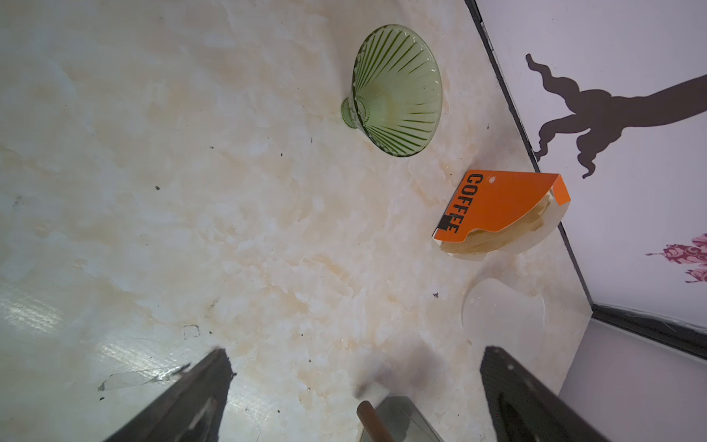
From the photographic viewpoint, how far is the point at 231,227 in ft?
0.78

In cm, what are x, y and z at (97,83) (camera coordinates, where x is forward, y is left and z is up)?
(18.3, 17.9, 8.9)

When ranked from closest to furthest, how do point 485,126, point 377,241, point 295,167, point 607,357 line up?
1. point 295,167
2. point 377,241
3. point 485,126
4. point 607,357

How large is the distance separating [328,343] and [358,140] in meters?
0.22

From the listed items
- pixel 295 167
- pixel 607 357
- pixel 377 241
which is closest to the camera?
pixel 295 167

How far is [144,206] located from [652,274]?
2.980 feet

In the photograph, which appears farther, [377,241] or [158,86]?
[377,241]

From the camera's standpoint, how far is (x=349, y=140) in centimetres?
28.6

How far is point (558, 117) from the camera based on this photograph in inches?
17.08

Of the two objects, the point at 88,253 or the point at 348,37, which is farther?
the point at 348,37

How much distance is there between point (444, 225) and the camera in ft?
1.20

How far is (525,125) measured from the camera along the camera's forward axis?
472 mm

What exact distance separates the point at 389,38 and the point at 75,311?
0.31 metres

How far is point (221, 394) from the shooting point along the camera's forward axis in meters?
0.09

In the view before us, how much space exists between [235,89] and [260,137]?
41 mm

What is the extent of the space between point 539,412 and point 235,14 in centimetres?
29.4

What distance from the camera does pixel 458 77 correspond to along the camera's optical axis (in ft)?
1.16

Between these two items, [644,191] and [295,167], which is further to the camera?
[644,191]

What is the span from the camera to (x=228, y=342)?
25.2 cm

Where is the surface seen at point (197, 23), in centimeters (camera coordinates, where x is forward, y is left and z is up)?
(20.6, 12.3, 14.5)

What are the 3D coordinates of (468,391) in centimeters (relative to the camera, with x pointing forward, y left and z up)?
(46.5, -20.0, -27.8)

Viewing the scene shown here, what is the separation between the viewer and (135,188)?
0.660 feet

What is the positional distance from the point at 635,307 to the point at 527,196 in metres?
0.71
